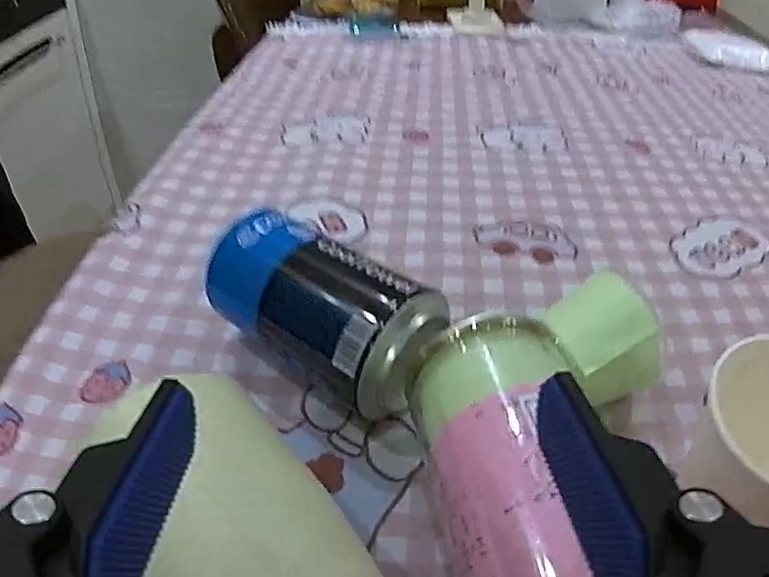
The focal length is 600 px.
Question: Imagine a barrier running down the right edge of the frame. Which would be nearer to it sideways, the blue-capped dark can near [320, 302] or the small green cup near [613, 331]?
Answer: the small green cup

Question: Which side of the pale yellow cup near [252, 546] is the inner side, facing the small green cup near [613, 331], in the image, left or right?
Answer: right

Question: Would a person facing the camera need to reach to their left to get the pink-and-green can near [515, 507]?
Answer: yes

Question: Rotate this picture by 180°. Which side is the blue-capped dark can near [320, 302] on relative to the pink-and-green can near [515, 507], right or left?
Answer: right

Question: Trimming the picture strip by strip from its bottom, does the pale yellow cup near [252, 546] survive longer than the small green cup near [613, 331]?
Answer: no

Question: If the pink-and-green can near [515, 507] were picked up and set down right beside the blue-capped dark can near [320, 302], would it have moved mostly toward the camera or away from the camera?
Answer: away from the camera

